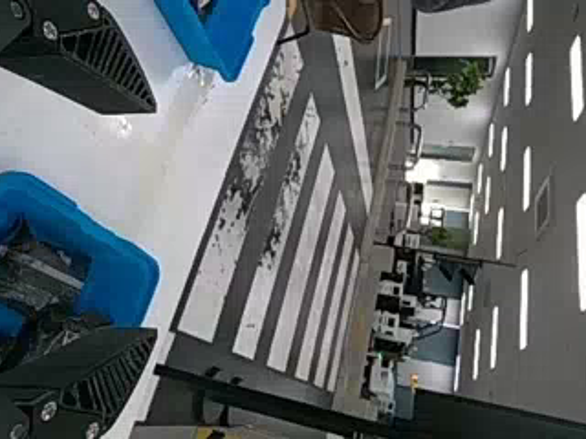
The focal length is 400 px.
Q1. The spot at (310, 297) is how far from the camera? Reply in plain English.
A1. It's 14.0 feet away.

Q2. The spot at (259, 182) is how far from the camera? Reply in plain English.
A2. It's 8.9 feet away.

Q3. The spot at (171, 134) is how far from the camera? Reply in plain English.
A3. It's 2.0 feet away.

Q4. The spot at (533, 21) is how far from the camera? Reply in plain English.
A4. It's 25.8 feet away.

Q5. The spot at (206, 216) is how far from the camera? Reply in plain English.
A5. It's 2.5 feet away.

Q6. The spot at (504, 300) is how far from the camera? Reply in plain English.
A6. It's 25.3 feet away.

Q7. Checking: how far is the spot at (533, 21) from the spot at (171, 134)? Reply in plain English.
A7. About 31.7 feet, straight-line.

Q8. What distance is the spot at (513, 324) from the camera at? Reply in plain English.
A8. 22.4 feet from the camera.

